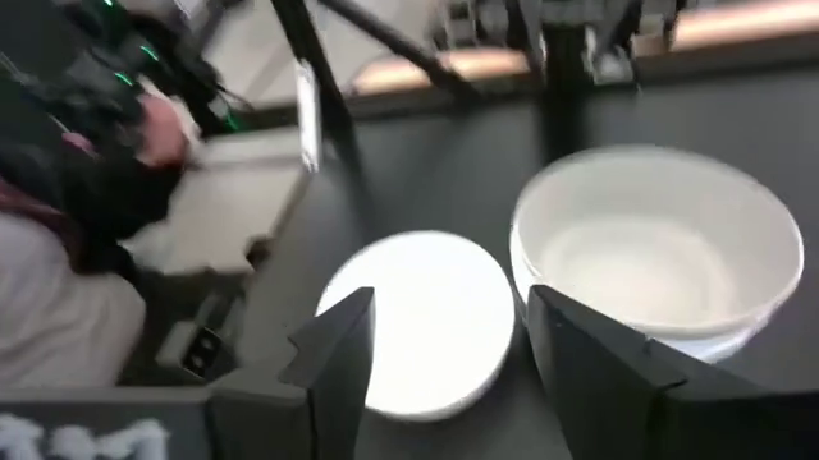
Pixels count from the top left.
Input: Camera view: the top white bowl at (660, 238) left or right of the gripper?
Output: Right
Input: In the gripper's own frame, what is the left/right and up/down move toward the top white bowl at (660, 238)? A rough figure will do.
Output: 18 cm right, 6 cm down
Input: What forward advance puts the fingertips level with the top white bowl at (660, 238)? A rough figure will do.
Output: Around 20 cm
